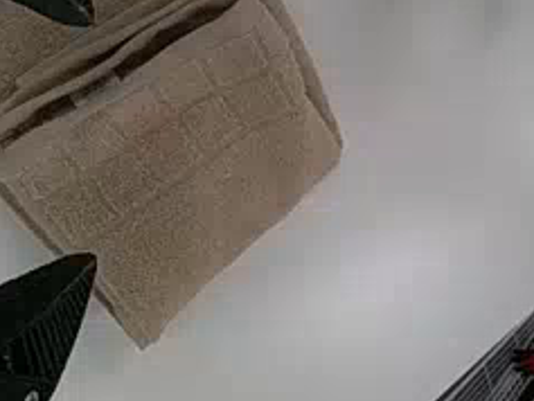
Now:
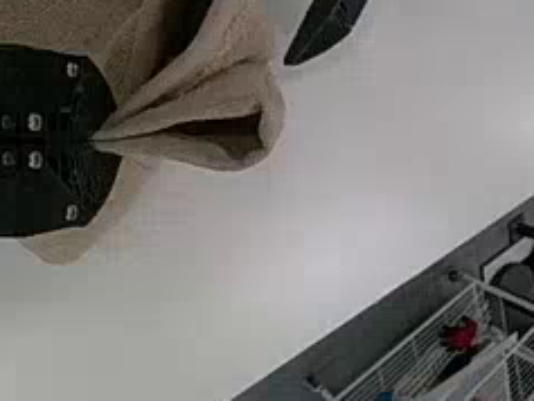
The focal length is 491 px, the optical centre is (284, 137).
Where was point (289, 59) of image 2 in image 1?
hidden
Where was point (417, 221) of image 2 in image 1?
[522, 262]
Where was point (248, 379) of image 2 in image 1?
out of view
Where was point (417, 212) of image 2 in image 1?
[521, 253]
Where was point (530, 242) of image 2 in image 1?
out of view
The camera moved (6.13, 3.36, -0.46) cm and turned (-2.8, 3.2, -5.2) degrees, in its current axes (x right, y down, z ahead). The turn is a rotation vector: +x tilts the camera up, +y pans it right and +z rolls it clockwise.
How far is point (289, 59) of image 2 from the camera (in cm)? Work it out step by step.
In image 1: hidden, so can't triangulate
Depth by eye ≈ 37.5 cm
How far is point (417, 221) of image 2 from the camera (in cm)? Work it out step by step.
In image 1: (522, 262)
Lens distortion: small
With the camera's turn undone = (522, 262) rotated by (2.8, -3.2, 5.2) degrees = (476, 253)
Shift in x = 476 - 417 = 59 px
Pixels from centre = 476 - 284 = 192 px
Depth = (focal length · move right - pixels from centre · move ahead) / shift = (491 · 6.13 - 192 · (-0.46)) / 59 = (3009.83 - (-88.32)) / 59 = 3098.15 / 59 = 52.5 cm
